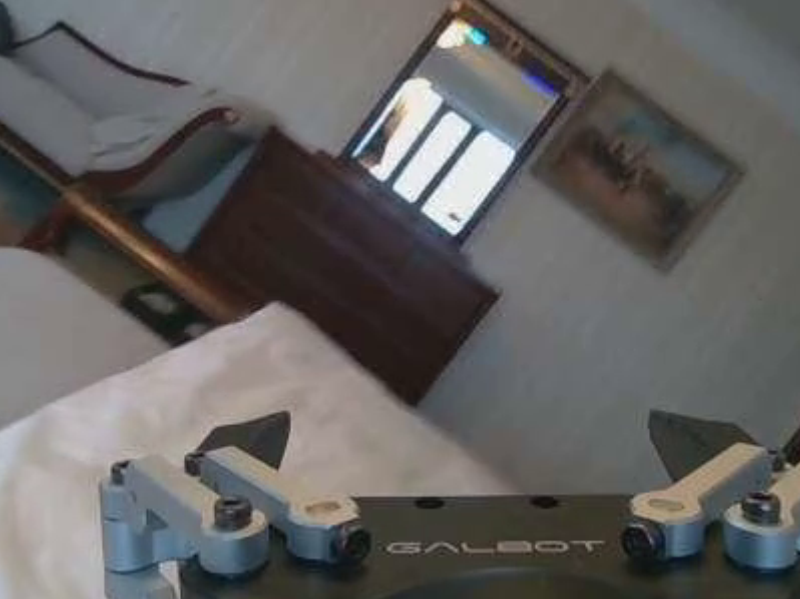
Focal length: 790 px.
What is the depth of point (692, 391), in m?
3.70
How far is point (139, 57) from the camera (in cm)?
363.7
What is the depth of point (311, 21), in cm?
362.4
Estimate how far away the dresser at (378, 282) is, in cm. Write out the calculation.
True size ≈ 113.3 cm
Edges: (231, 186), (464, 339)
Size in pixels = √((464 - 231)² + (339 - 186)²) = 279 px
Depth = focal length × true size / size in pixels = 790 × 113.3 / 279 = 320.8 cm
